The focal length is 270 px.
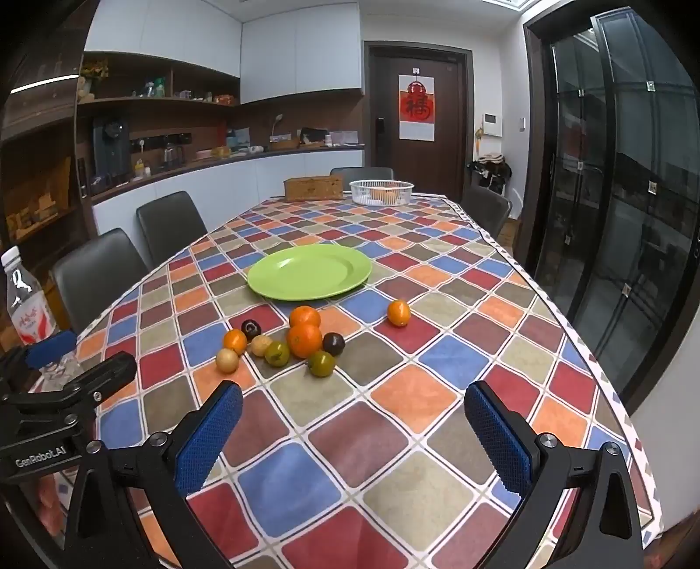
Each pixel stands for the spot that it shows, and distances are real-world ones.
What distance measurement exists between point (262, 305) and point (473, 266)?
0.41 metres

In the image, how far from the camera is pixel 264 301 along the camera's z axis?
415 mm

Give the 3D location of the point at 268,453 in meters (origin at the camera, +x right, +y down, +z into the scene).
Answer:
(-0.075, 0.134, 0.202)

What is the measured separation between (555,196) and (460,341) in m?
1.88

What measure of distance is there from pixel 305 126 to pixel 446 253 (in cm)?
214.6

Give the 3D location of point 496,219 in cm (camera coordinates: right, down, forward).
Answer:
(42.7, -24.7, 70.4)

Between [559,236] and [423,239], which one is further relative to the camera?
[559,236]

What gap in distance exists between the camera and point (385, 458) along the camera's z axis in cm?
20.1

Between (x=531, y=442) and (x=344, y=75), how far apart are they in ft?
7.59

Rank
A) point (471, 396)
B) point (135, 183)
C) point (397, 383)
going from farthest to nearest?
point (135, 183)
point (397, 383)
point (471, 396)

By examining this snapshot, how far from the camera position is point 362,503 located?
16.6 centimetres

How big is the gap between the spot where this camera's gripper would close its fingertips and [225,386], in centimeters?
6.2

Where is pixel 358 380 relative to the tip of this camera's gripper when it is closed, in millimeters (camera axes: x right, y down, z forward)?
(4, 47, 150)

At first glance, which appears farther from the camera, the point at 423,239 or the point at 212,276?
the point at 423,239

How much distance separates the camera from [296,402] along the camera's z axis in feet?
0.84

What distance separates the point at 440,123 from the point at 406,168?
1.933 feet

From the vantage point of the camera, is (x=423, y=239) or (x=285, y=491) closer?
(x=285, y=491)

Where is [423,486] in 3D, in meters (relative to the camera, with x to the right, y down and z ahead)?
(0.056, 0.149, 0.175)

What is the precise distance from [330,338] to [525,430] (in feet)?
0.83

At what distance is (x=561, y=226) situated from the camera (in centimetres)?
140.3

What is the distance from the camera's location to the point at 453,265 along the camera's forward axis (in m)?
0.53

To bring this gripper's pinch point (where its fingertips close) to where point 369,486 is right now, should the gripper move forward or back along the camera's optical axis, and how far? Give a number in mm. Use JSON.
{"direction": "forward", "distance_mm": 50}

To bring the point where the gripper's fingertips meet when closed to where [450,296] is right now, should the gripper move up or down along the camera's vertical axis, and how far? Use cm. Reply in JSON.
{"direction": "up", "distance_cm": 4.4}

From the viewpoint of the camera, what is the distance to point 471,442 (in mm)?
206

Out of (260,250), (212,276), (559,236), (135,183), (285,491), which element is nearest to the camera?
(285,491)

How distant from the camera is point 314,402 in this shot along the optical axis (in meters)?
0.25

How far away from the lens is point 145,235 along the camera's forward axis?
0.89m
